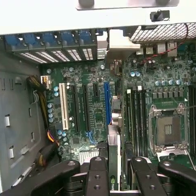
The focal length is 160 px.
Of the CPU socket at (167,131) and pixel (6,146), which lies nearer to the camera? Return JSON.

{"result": "pixel (6,146)"}

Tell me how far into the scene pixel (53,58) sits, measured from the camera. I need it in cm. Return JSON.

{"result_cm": 25.7}

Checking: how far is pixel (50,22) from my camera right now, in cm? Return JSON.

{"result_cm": 15.4}

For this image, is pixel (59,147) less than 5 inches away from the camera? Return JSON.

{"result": false}

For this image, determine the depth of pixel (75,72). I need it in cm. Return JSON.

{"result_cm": 30.5}

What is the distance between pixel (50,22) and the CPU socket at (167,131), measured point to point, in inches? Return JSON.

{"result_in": 10.8}

